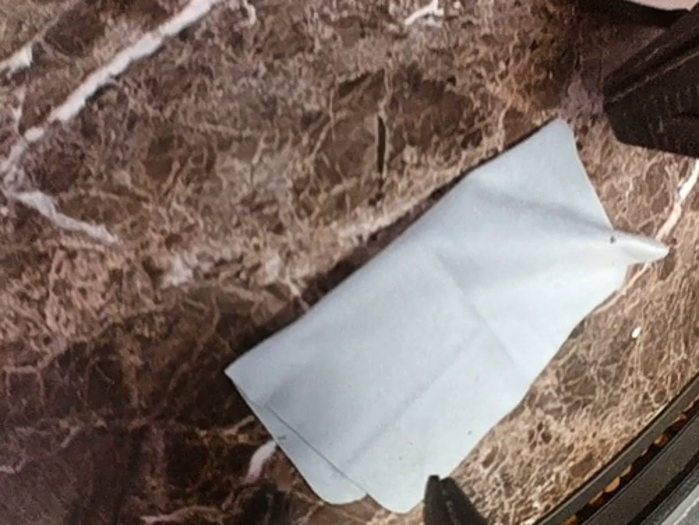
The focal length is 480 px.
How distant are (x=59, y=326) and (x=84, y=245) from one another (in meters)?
0.02

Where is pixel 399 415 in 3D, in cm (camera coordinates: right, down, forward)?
(1.5, 4.5, 13.7)

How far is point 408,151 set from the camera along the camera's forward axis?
0.14 meters

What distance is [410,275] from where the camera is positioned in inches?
5.37

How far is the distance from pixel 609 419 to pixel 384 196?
4.75 inches

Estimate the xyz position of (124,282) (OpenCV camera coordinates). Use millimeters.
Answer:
(-61, 6, 120)

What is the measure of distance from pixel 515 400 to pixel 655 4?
15.6 centimetres

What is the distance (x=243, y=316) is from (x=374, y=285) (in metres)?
0.04

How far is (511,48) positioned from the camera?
0.481ft

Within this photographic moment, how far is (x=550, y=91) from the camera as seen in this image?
150 mm

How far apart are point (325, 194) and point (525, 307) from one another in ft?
0.24

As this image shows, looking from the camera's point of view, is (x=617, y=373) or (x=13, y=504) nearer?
(x=13, y=504)

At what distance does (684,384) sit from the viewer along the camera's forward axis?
6.64 inches

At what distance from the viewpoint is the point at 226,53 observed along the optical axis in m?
0.12

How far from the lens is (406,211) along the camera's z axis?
138mm

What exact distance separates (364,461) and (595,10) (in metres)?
0.19

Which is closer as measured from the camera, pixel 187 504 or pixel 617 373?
pixel 187 504

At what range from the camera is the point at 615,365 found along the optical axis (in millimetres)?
158

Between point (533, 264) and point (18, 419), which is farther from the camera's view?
point (533, 264)

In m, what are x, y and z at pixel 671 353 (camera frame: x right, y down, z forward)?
(0.134, 0.039, 0.166)

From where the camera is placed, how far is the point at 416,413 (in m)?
0.14
